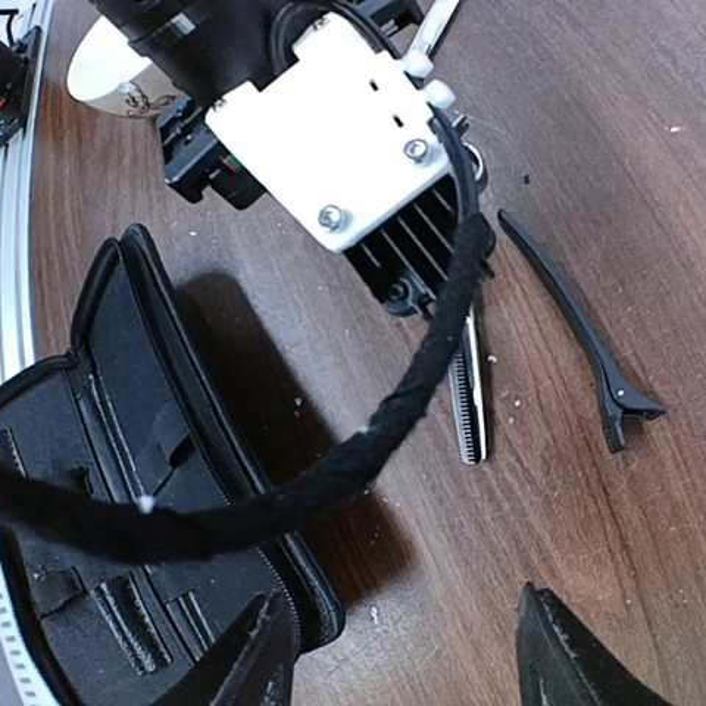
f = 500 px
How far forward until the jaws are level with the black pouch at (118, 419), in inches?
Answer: Approximately 5.6 inches.
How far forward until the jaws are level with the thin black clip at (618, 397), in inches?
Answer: Approximately 3.7 inches.
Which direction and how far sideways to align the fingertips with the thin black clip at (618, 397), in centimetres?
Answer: Something like 8.4 centimetres to the right.
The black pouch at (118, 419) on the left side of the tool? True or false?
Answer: True
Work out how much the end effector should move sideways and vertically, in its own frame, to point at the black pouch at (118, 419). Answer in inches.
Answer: You'd move 6.0 inches to the left and 1.7 inches down.
